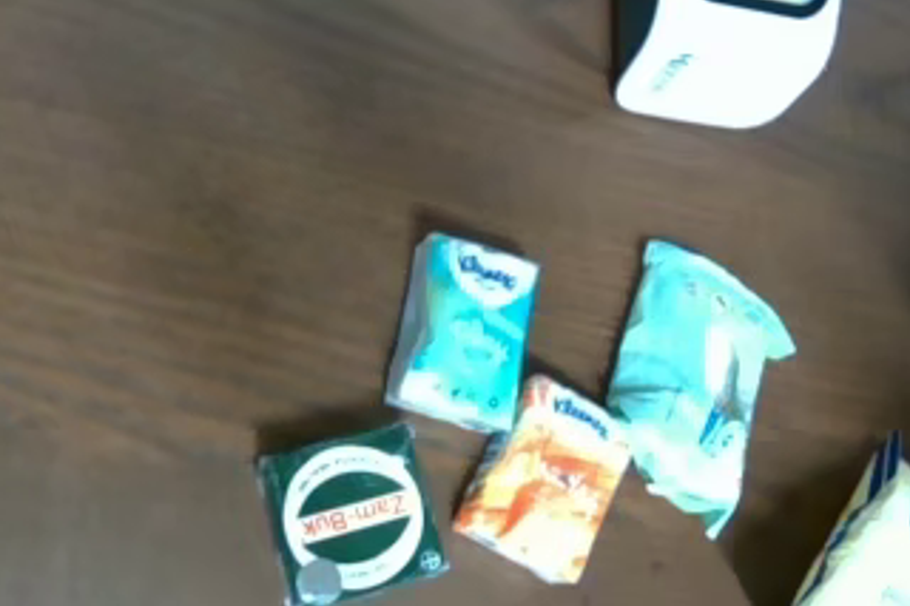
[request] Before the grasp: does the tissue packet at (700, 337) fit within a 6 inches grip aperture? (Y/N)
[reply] Y
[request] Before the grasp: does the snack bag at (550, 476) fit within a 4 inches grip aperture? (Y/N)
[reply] Y
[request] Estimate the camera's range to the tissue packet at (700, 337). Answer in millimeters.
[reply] 400 millimeters
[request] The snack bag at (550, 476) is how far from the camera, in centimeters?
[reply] 37.6 centimeters
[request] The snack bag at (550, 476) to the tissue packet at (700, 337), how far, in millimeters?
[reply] 94 millimeters
